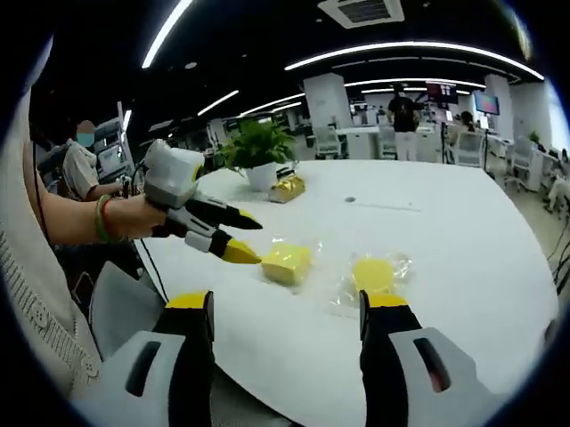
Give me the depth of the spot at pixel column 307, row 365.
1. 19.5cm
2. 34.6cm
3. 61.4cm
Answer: 1. 19.5cm
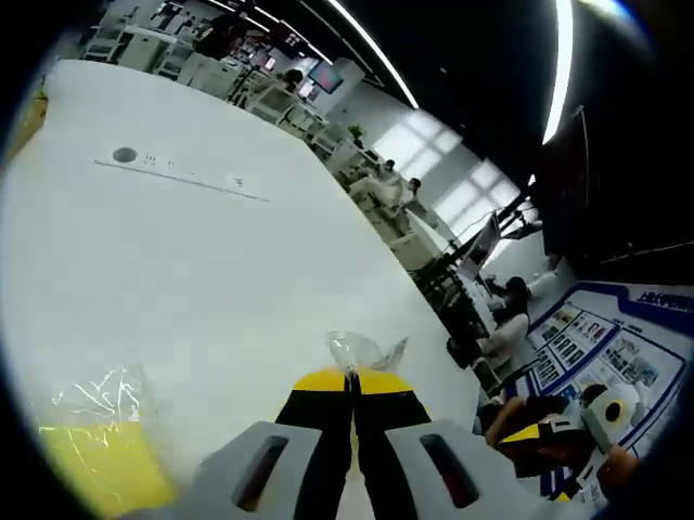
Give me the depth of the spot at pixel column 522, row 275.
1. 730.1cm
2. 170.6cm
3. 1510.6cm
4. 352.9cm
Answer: 4. 352.9cm
